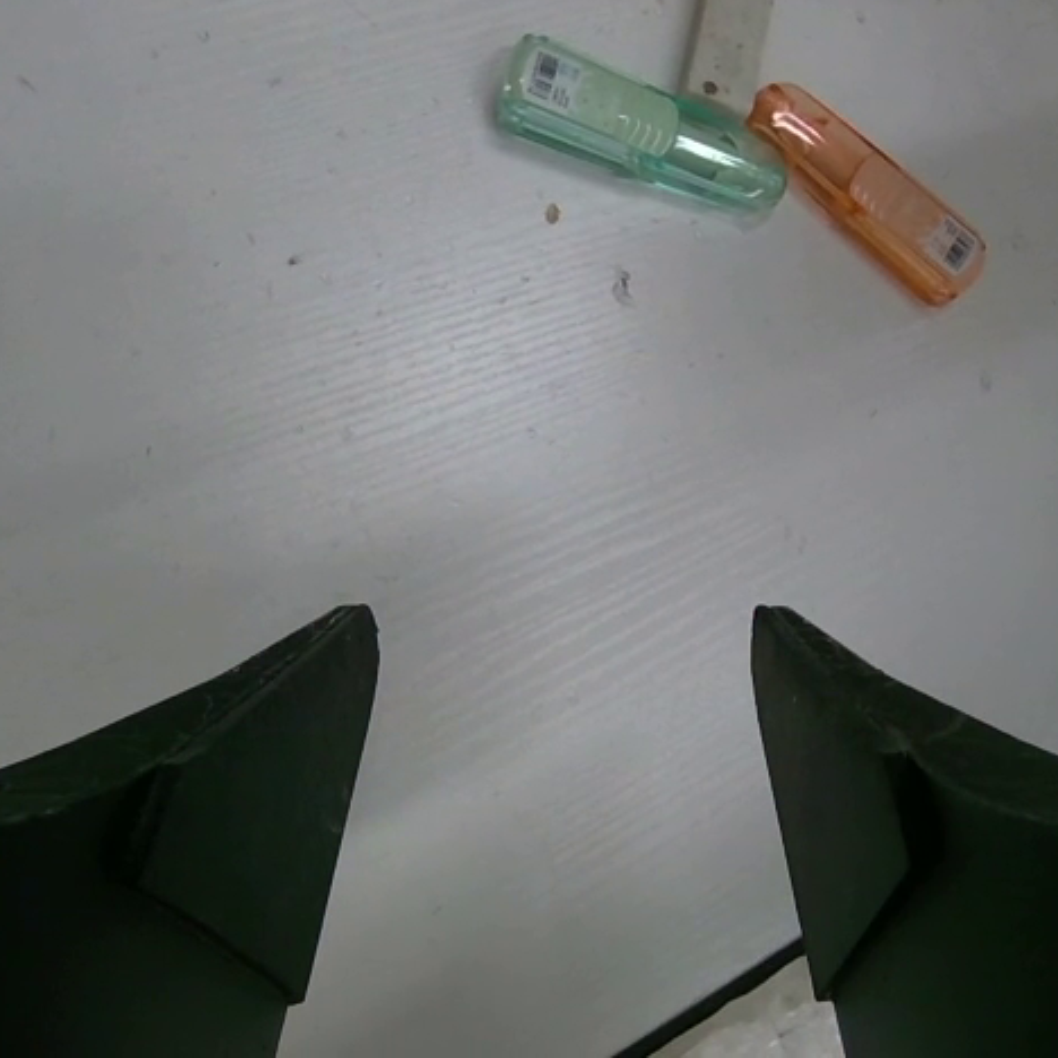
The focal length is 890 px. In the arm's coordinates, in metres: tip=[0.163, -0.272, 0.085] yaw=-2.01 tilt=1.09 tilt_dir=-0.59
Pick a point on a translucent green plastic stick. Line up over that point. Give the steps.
Translucent green plastic stick: at (638, 125)
Where the gripper would land: (486, 645)
Offset right in the image ≈ 0.037 m
Offset up in the image ≈ 0.140 m
Image right, in the arm's axes = (cos(yaw), sin(yaw)) = (cos(-2.01), sin(-2.01)) = (-0.425, -0.905)
Image up, in the arm's axes = (-sin(yaw), cos(yaw)) = (0.905, -0.425)
Move = offset right × image right + offset up × image up = 0.037 × (-0.425, -0.905) + 0.140 × (0.905, -0.425) = (0.111, -0.093) m
Target = tip + move = (0.163, -0.272) + (0.111, -0.093) = (0.274, -0.365) m
Distance to move = √(0.111² + (-0.093)²) = 0.145 m
Already lined up (within 0.02 m)? 0.145 ≥ 0.02, so no
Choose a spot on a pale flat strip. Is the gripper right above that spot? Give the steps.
Pale flat strip: at (733, 30)
Where the gripper would land: (486, 645)
Offset right in the image ≈ 0.066 m
Offset up in the image ≈ 0.176 m
Image right, in the arm's axes = (cos(yaw), sin(yaw)) = (cos(-2.01), sin(-2.01)) = (-0.425, -0.905)
Image up, in the arm's axes = (-sin(yaw), cos(yaw)) = (0.905, -0.425)
Move = offset right × image right + offset up × image up = 0.066 × (-0.425, -0.905) + 0.176 × (0.905, -0.425) = (0.131, -0.135) m
Target = tip + move = (0.163, -0.272) + (0.131, -0.135) = (0.294, -0.407) m
Distance to move = √(0.131² + (-0.135)²) = 0.188 m
Lined up (within 0.02 m)? 0.188 ≥ 0.02, so no
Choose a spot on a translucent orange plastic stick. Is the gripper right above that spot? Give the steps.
Translucent orange plastic stick: at (864, 193)
Where the gripper would land: (486, 645)
Offset right in the image ≈ 0.107 m
Offset up in the image ≈ 0.131 m
Image right, in the arm's axes = (cos(yaw), sin(yaw)) = (cos(-2.01), sin(-2.01)) = (-0.425, -0.905)
Image up, in the arm's axes = (-sin(yaw), cos(yaw)) = (0.905, -0.425)
Move = offset right × image right + offset up × image up = 0.107 × (-0.425, -0.905) + 0.131 × (0.905, -0.425) = (0.073, -0.153) m
Target = tip + move = (0.163, -0.272) + (0.073, -0.153) = (0.236, -0.425) m
Distance to move = √(0.073² + (-0.153)²) = 0.170 m
Lined up (within 0.02 m)? 0.170 ≥ 0.02, so no
